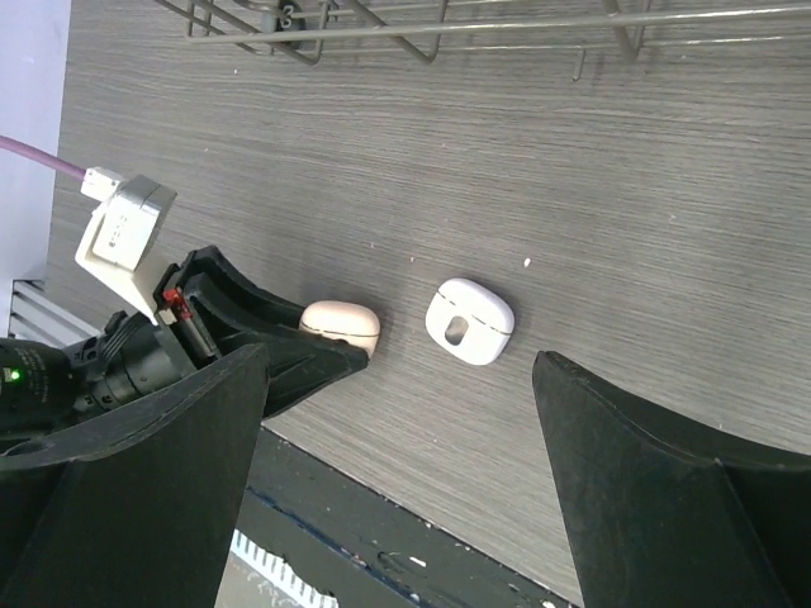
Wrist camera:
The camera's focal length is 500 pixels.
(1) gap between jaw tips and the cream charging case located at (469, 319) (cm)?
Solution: My estimate: 15.0 cm.
